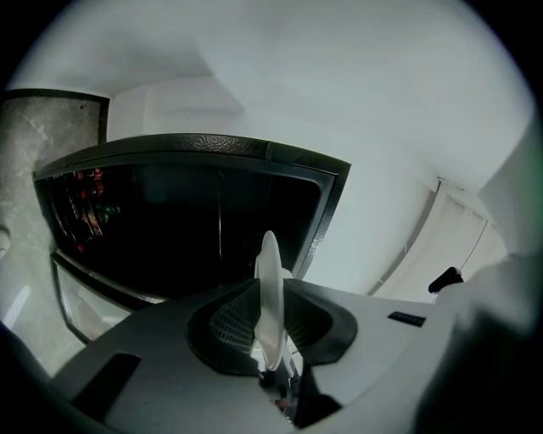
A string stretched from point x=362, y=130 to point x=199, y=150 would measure 27.2 in.
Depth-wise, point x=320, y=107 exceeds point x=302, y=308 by 12.9 in.
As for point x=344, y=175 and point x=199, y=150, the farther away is point x=344, y=175.
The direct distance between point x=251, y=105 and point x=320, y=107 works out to 10.7 in.
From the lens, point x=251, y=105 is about 15.2 in away.
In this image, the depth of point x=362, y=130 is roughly 18.0 in.
